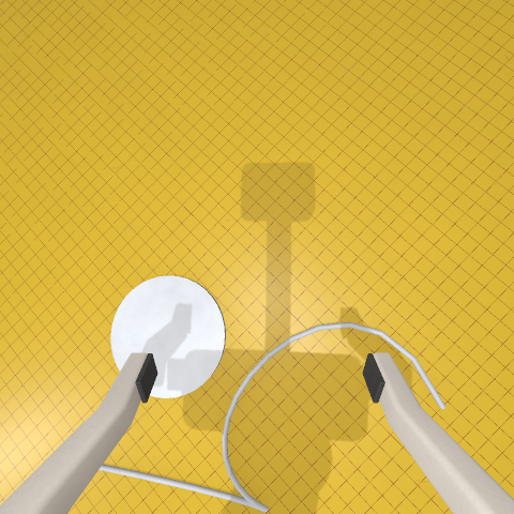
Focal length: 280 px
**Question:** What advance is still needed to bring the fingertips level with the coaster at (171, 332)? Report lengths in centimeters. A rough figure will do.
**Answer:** Around 7 centimeters to go.

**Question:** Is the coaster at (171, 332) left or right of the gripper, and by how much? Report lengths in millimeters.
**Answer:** Close to 69 millimeters to the left.

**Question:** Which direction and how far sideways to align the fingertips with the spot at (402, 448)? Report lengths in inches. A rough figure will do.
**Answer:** Approximately 4 inches to the right.

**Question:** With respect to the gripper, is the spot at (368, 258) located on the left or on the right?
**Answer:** Right!

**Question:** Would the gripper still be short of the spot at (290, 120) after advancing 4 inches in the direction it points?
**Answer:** yep

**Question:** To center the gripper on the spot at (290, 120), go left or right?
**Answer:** right

